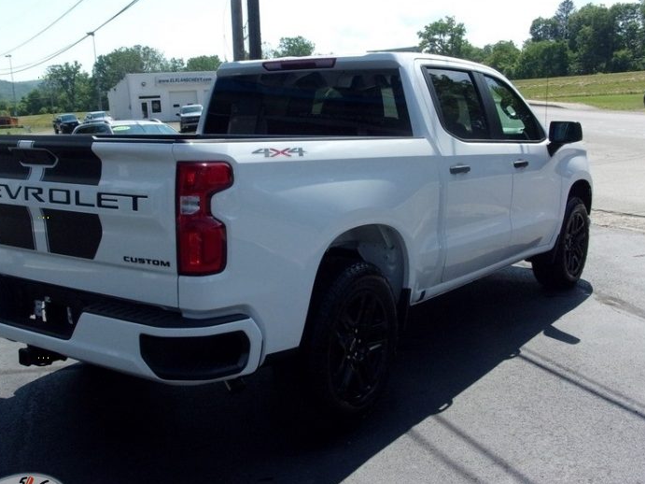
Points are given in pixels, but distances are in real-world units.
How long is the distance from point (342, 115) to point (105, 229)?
7.18 ft

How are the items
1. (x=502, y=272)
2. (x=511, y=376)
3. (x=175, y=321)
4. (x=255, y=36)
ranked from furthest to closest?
1. (x=255, y=36)
2. (x=502, y=272)
3. (x=511, y=376)
4. (x=175, y=321)

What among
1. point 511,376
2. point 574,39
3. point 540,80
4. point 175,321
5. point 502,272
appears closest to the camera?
point 175,321

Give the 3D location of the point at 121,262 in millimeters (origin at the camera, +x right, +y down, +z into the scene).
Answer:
(-919, 91, 3329)

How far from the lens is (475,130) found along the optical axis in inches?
211

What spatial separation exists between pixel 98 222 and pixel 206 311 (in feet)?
2.27

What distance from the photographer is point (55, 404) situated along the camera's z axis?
15.0ft

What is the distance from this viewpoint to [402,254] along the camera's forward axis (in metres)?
4.50

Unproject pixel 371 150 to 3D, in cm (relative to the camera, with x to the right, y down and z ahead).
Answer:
(27, -50, 404)

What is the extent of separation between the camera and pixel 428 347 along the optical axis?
553 centimetres

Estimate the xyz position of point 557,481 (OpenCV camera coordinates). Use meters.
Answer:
(1.12, 1.14, 3.55)

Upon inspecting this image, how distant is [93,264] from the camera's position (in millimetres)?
3451

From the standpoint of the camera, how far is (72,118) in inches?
2104

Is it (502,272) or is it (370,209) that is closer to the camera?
(370,209)

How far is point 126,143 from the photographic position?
3.18 m

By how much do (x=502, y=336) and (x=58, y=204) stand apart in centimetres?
356

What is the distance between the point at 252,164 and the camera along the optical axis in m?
3.26

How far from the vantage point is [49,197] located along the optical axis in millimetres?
3551

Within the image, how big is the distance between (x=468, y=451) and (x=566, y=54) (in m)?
13.4

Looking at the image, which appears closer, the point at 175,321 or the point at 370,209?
the point at 175,321

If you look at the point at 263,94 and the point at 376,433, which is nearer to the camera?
the point at 376,433

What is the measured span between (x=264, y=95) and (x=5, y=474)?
299cm

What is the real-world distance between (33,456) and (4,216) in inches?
50.4
